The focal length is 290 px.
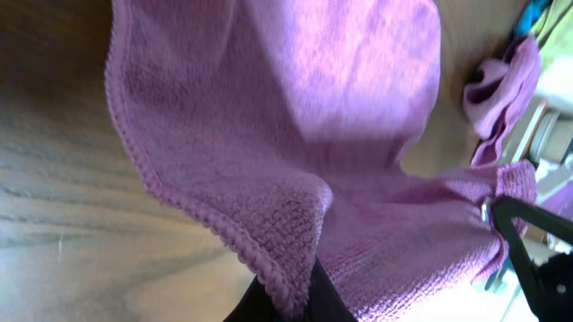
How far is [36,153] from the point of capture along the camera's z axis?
10.4 centimetres

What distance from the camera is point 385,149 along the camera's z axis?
268 millimetres

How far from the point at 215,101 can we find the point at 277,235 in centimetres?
8.3

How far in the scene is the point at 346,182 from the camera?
0.769ft

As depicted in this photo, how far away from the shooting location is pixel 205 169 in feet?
0.372

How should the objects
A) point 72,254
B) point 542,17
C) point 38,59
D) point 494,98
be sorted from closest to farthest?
1. point 38,59
2. point 72,254
3. point 494,98
4. point 542,17

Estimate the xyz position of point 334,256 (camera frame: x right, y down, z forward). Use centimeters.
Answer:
(2.2, 4.7, 14.3)

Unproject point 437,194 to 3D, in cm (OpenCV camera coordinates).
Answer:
(11.8, 2.6, 23.0)

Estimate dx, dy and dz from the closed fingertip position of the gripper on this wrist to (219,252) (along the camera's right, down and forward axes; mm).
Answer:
(-44, 25, 92)

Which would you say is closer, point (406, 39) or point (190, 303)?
point (190, 303)

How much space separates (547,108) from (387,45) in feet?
3.976

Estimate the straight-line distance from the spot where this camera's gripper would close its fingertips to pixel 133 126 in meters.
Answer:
0.072

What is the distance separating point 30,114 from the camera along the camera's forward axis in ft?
0.324

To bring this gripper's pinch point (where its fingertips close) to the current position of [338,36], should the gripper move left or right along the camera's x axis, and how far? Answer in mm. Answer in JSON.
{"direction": "right", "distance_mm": 33}

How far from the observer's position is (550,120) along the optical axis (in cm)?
106.8

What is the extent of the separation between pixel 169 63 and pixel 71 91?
3.6 centimetres

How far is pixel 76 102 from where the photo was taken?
0.349 ft

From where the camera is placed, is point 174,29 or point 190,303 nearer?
point 174,29

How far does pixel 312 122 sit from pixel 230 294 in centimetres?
13.8

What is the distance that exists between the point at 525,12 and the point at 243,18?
52.9 cm

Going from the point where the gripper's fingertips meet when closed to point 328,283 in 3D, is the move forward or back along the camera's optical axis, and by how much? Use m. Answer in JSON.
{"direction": "back", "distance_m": 0.026}

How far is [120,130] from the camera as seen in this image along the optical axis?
101 millimetres

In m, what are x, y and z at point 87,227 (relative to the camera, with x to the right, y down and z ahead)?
(-0.087, 0.029, 0.125)

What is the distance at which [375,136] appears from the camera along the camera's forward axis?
256mm

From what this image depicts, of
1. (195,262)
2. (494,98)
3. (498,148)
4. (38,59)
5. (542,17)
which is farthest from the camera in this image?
(498,148)

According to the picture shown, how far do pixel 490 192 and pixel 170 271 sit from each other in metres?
0.225

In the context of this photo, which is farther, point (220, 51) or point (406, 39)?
point (406, 39)
